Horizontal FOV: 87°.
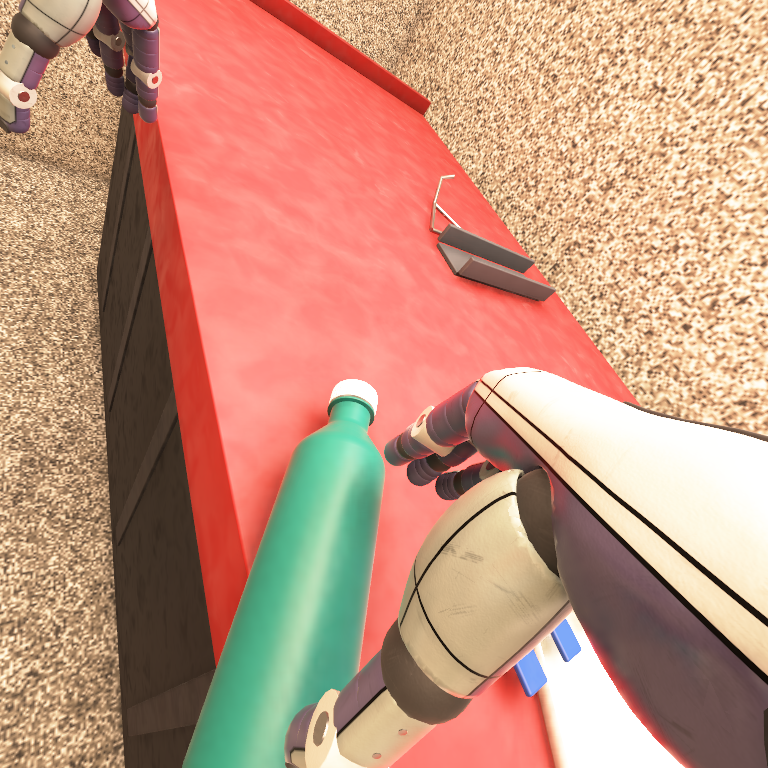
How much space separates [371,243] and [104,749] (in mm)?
989

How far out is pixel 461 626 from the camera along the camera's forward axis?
0.08 meters

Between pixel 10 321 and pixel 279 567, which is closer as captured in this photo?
pixel 279 567

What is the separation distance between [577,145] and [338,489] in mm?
1160

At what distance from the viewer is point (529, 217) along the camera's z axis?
3.652 feet

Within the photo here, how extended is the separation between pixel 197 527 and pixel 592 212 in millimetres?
1083

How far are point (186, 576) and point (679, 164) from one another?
1.16 m

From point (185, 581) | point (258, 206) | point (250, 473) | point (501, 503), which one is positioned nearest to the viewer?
point (501, 503)

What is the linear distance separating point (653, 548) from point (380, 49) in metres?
1.92

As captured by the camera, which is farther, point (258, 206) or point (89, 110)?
point (89, 110)

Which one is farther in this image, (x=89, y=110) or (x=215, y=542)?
(x=89, y=110)

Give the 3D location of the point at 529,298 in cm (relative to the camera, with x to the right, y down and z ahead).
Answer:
(27.9, -16.4, 77.4)

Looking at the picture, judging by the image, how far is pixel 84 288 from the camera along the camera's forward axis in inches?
48.38

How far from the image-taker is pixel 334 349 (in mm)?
365

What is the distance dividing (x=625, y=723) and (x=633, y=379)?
76.6 cm

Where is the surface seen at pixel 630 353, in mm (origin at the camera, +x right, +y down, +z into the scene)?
(559, -69, 915)

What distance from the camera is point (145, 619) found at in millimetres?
627

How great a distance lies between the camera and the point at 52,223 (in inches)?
51.13

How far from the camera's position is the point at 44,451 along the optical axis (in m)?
0.93

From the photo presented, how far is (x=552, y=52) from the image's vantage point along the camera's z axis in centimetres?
107.5

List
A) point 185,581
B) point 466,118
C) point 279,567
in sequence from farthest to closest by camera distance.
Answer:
point 466,118
point 185,581
point 279,567

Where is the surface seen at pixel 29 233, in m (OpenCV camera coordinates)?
(-1.081, -0.459, 1.232)

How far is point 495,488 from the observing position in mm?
82
